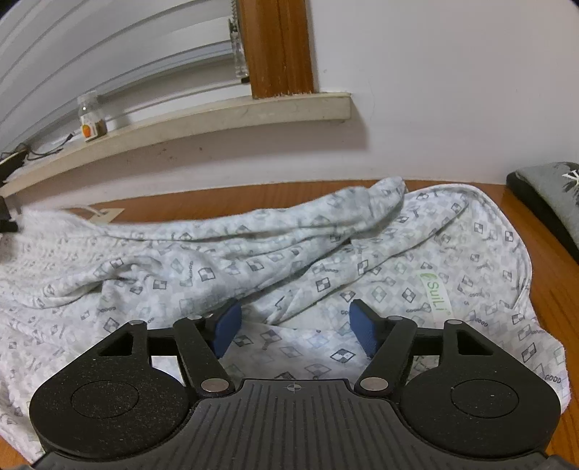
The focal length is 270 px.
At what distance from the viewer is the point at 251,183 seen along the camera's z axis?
35.4cm

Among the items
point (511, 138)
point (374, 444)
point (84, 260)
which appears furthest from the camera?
point (511, 138)

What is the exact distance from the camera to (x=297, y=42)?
23.7 centimetres

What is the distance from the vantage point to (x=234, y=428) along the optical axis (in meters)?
0.042

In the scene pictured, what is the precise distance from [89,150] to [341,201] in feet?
1.186

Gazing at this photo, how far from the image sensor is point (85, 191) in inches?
14.96

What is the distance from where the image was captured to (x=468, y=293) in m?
0.160

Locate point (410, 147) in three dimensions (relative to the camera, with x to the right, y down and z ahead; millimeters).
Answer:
(142, -118, 306)

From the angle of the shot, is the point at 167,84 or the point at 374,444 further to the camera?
the point at 167,84

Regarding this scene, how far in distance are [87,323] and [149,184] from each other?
0.286 meters

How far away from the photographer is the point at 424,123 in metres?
0.285

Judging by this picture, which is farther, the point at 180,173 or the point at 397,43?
the point at 180,173

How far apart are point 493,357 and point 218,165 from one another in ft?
1.164

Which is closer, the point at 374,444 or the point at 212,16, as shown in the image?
the point at 374,444

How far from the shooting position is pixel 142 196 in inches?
14.82

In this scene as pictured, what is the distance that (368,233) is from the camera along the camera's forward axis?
0.216 m

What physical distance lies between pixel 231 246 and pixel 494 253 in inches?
8.59

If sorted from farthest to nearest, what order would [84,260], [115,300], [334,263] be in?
[84,260] → [334,263] → [115,300]

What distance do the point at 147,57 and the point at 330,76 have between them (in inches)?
11.85

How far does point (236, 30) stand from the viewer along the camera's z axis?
0.269 m

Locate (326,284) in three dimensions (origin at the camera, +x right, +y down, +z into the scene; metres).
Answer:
(0.020, 0.028, 0.177)

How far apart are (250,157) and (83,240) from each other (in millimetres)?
240

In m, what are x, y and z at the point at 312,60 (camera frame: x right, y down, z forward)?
(0.018, -0.204, 0.255)
